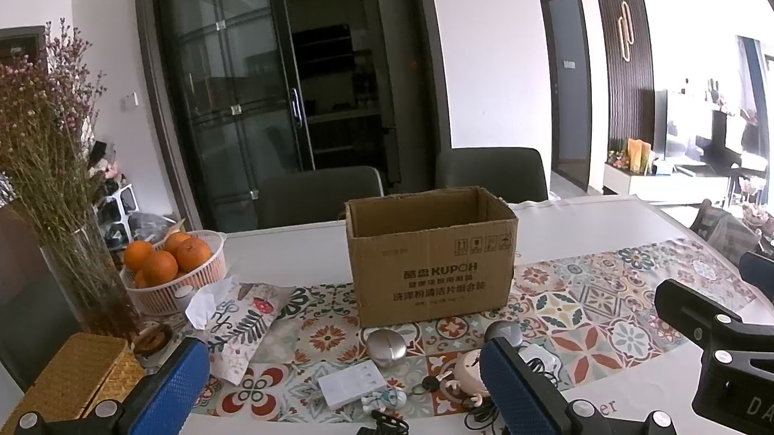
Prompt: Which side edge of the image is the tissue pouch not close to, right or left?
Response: right

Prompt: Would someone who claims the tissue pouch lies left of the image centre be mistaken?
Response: no

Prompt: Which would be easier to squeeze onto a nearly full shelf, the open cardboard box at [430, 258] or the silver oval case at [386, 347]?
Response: the silver oval case

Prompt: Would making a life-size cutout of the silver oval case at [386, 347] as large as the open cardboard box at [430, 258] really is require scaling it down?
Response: no

